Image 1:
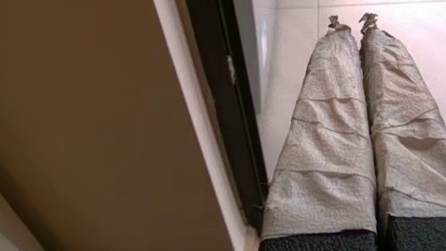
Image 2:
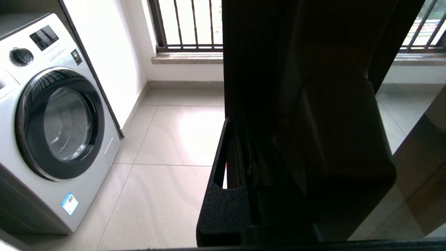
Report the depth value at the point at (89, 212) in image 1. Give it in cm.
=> about 89.1 centimeters
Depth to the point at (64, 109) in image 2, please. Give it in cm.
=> about 96.1 centimeters
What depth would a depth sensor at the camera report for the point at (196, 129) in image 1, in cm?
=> about 71.4 centimeters
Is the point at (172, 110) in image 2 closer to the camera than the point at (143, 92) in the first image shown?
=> no
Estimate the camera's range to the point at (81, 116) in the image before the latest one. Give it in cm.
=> about 71.7 centimeters
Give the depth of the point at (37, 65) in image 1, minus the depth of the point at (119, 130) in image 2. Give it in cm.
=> -86.4 centimeters
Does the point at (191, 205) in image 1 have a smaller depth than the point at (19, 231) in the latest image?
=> yes
